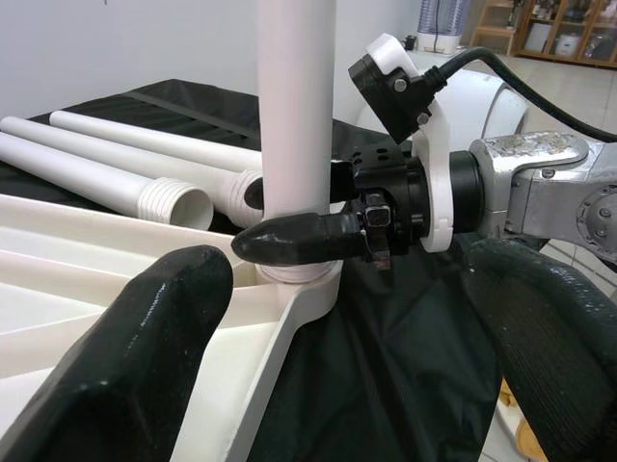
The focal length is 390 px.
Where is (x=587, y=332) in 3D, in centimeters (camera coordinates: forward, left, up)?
(6.2, -4.4, -1.6)

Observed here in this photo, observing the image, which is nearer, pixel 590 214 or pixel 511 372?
pixel 511 372

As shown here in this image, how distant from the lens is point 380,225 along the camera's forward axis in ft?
0.70

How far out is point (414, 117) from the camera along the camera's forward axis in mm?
198

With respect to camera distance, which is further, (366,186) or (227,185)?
(227,185)

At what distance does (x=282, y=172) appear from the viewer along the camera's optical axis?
0.719 feet

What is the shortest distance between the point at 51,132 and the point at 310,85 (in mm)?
364

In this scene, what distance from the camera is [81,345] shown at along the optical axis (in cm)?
6.1

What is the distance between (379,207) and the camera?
0.21 m

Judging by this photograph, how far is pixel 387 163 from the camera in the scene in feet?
0.76

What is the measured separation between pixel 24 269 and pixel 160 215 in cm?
9.7

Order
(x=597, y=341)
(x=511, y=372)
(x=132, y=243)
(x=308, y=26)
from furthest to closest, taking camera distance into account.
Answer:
(x=132, y=243) → (x=308, y=26) → (x=511, y=372) → (x=597, y=341)

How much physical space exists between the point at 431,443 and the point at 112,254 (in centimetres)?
25.1

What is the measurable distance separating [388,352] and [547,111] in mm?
174

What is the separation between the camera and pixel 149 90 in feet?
2.41

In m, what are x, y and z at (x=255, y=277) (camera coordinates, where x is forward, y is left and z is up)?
(0.271, 0.038, -0.033)

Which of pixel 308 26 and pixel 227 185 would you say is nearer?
pixel 308 26

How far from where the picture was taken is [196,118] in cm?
62.7

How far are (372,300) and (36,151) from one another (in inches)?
13.97

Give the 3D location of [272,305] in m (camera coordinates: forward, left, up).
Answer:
(0.254, 0.026, -0.049)

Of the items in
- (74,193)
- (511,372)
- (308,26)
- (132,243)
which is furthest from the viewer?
(74,193)

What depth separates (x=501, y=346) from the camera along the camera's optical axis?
0.280 feet
